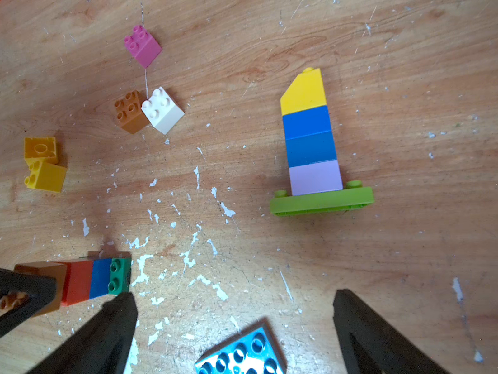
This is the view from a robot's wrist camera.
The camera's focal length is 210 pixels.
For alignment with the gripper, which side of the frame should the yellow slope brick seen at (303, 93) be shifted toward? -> left
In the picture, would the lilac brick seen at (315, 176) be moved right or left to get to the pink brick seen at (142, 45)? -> left
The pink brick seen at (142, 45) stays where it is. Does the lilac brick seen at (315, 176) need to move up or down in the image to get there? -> up
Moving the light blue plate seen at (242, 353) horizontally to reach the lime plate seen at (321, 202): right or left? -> right
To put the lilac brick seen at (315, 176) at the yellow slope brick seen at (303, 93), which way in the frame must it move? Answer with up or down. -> up
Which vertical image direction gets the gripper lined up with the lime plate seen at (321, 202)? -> up
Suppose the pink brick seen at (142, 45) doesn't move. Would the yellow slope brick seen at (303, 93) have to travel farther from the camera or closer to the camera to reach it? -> farther
